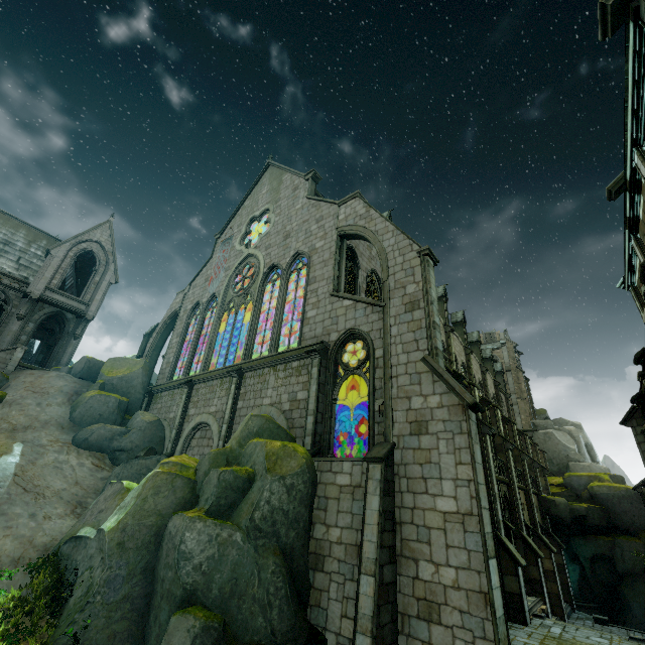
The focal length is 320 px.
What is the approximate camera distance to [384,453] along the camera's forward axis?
10.3m

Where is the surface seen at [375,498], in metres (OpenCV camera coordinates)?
(1.59, 5.27, 9.66)

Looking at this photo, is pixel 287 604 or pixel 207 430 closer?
pixel 287 604

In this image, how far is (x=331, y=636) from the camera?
8.85m

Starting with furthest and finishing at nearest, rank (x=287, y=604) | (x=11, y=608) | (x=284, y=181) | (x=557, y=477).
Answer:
(x=557, y=477) > (x=284, y=181) > (x=11, y=608) > (x=287, y=604)

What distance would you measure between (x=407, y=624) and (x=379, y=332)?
29.7ft

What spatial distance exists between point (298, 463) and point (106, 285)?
2713 centimetres

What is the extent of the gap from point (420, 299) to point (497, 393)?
36858 mm

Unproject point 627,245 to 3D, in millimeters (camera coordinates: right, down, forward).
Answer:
(12548, -3173, 13273)

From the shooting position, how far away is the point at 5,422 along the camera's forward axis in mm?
16359

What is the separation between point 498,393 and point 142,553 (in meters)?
43.6

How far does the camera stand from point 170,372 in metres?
23.8

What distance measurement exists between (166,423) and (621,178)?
2488cm

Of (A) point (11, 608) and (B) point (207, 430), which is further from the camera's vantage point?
(B) point (207, 430)

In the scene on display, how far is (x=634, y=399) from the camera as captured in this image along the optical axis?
503 inches

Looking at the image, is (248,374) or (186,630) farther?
(248,374)

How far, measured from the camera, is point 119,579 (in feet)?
29.8

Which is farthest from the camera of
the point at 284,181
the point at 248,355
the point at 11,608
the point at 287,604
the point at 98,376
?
the point at 284,181

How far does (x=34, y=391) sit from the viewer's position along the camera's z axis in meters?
19.3

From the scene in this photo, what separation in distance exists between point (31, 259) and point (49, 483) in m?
21.6

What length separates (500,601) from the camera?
8094 mm

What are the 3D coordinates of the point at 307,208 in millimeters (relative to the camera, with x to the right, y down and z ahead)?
(-976, -7642, 21547)

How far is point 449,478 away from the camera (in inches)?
371
